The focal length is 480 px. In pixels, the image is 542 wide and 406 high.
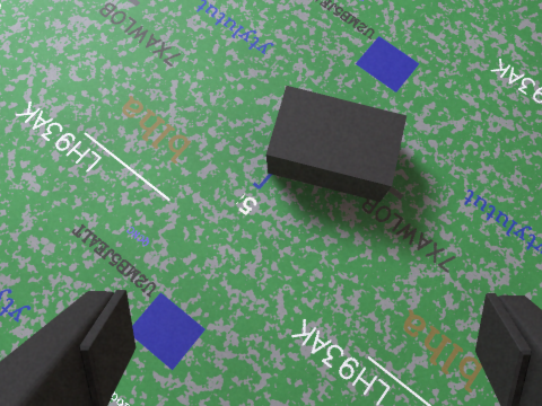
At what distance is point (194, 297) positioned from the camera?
266 millimetres

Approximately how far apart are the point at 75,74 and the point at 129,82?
34 millimetres

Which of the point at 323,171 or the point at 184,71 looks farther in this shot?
the point at 184,71

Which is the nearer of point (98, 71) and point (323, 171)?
point (323, 171)

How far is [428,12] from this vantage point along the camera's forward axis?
1.020 feet

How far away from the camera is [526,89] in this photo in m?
0.295

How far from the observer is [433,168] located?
11.12 inches

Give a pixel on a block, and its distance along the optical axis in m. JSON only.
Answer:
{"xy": [335, 143], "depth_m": 0.255}

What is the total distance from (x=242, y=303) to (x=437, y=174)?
13.9 centimetres

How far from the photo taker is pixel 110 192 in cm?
28.3

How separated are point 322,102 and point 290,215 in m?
0.067

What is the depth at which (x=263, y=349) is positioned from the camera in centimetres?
25.8

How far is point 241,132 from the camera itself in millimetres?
291

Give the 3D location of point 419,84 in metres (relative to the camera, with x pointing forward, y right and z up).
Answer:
(0.297, 0.095, 0.076)

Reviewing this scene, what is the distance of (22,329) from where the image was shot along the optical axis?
265mm

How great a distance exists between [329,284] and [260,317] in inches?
1.66

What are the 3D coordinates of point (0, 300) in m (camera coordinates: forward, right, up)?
(0.269, -0.145, -0.053)
